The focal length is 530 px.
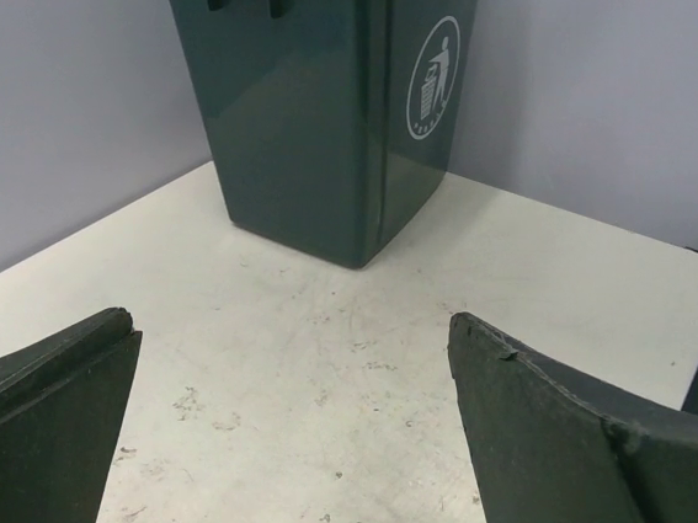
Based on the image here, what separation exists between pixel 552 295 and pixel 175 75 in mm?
583

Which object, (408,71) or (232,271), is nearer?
(408,71)

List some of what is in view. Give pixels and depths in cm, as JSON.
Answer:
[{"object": "bin", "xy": [318, 106], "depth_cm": 50.5}]

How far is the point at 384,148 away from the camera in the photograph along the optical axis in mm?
545

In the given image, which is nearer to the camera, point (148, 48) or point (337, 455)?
point (337, 455)

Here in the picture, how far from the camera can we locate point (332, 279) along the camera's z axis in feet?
2.050

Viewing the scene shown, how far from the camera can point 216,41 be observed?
51.9cm

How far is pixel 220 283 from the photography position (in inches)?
24.47

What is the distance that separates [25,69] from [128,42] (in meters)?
0.140

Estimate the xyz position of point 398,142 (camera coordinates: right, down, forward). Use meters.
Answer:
(0.051, -0.126, 0.566)

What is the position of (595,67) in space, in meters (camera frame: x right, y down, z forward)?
(0.299, -0.237, 0.669)

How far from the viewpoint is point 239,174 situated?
0.630 metres

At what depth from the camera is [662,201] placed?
70.4cm

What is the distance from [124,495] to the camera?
42.0 centimetres

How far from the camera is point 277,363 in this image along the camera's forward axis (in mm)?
528

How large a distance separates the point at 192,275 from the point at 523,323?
38.0 cm

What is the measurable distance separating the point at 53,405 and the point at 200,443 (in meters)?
0.391

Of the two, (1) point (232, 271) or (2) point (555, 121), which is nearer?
(1) point (232, 271)
